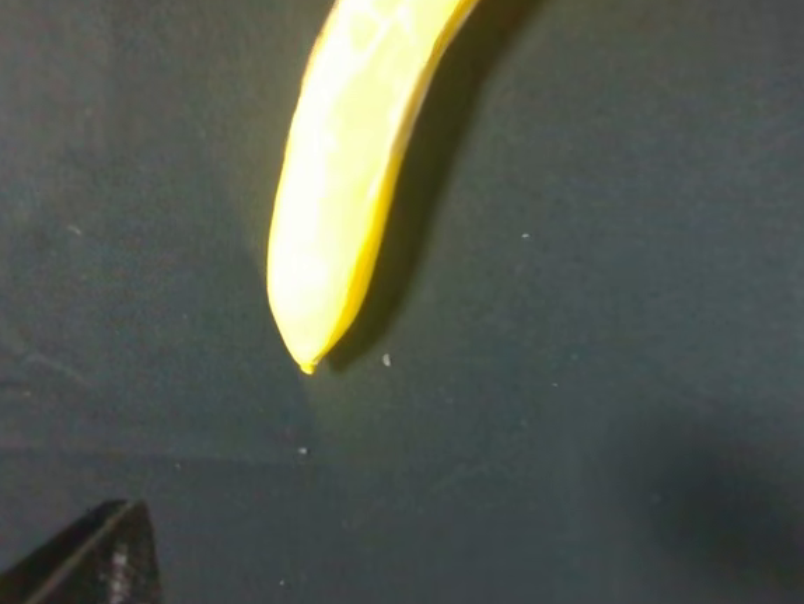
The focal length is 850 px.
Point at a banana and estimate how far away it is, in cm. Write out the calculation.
Position in the image: (390, 28)
Edge pixels: (292, 126), (397, 171)
Span in pixels = √((397 - 292)² + (171 - 126)²) = 114 px
True span ≈ 3.3 cm
Depth = focal length · true span / span in pixels = 850 · 3.3 / 114 = 24.6 cm
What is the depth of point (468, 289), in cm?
27.7
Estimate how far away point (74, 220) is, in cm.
28.2
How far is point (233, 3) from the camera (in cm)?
27.4
